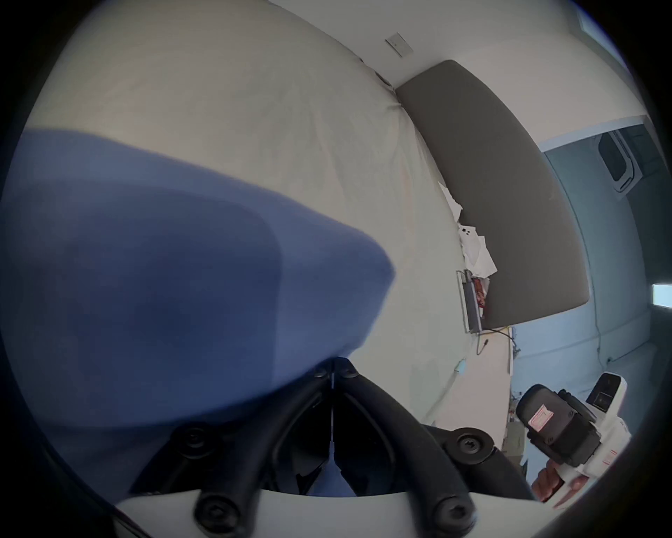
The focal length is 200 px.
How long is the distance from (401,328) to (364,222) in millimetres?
110

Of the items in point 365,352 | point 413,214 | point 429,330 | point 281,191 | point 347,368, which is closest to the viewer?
point 347,368

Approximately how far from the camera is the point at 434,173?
0.61m

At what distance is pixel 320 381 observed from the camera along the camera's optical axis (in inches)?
3.21

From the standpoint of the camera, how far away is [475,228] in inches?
25.73

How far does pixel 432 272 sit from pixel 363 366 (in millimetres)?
210

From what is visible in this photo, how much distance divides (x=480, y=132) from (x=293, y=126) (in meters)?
0.96

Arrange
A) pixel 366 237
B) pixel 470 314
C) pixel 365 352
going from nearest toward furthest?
pixel 365 352, pixel 366 237, pixel 470 314

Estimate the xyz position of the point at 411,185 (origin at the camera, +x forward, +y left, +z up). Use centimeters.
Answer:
(31.9, -13.2, 15.0)

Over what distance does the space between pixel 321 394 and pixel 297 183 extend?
0.410ft

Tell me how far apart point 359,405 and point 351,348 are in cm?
6.8

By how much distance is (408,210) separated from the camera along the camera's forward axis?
10.84 inches

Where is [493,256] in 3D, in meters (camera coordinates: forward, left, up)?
(0.600, -0.592, 0.051)

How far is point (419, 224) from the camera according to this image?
29.6cm

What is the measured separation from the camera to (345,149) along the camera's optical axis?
0.609ft

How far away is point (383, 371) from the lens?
154 mm

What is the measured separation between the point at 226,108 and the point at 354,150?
144 mm

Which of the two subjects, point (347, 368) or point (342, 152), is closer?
point (347, 368)

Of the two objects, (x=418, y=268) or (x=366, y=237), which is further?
(x=418, y=268)

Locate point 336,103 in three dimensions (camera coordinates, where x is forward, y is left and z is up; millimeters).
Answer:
(210, 0, 228)

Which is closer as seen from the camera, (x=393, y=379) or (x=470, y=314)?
(x=393, y=379)

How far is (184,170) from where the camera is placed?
2.89 inches

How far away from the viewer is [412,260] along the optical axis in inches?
9.50
